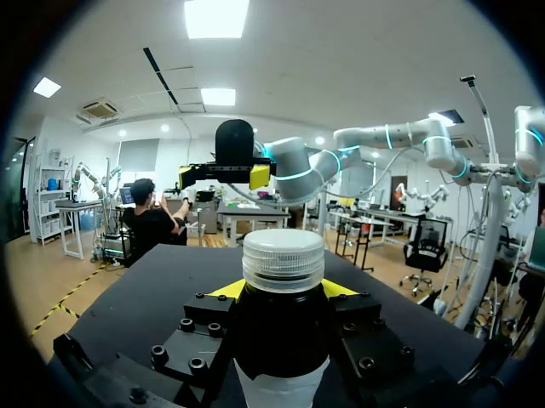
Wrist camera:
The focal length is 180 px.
Q: Is it the surface at <227, 331> or the surface at <233, 61> that's closer to the camera?
A: The surface at <227, 331>.
Q: farther from camera: the surface at <392, 247> or the surface at <220, 275>?
A: The surface at <392, 247>.
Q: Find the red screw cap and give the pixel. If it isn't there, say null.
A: null
Q: Where in the image can you see the cap? If it isn't there, say null.
A: <282, 258>
